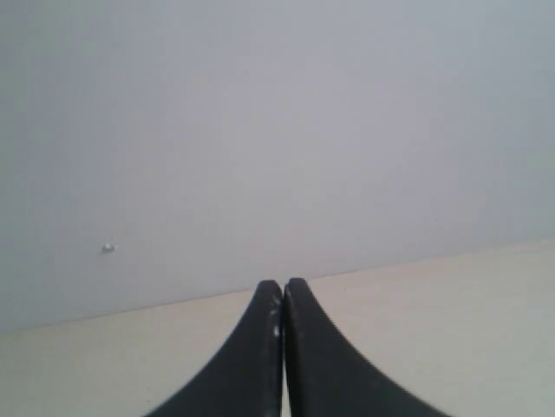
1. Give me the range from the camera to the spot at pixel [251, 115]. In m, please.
0.637 m
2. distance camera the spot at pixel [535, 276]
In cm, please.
56.5 cm
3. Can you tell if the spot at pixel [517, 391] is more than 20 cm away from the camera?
Yep
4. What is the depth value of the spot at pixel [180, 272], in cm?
74.9 cm
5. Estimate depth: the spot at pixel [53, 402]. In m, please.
0.583 m
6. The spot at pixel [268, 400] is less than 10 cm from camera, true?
Yep
